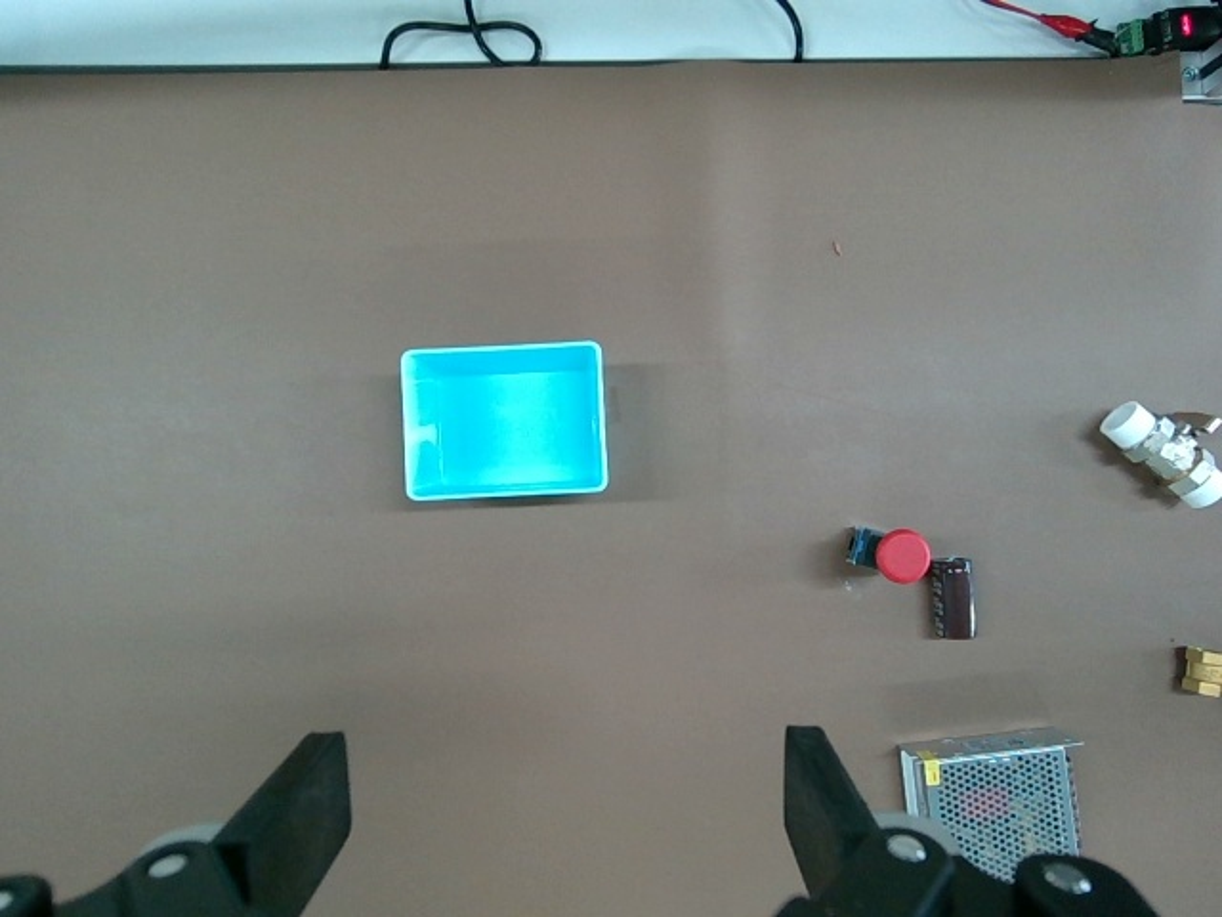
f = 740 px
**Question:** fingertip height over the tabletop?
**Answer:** around 42.9 centimetres

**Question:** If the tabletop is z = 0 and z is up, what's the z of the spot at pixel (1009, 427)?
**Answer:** around 0.0 centimetres

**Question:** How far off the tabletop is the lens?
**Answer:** around 59.5 centimetres

